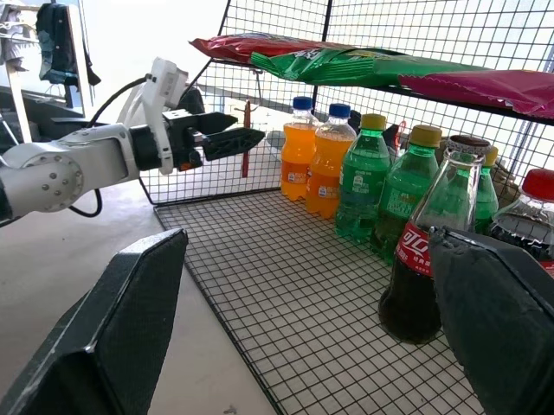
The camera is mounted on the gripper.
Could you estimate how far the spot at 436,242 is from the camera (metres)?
0.097 m.
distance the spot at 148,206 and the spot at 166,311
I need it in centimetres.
44.3 cm.
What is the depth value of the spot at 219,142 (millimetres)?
387 mm.
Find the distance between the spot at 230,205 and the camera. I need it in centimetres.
52.5 cm.
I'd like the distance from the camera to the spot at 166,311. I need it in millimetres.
84 mm.
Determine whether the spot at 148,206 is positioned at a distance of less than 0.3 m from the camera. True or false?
False.
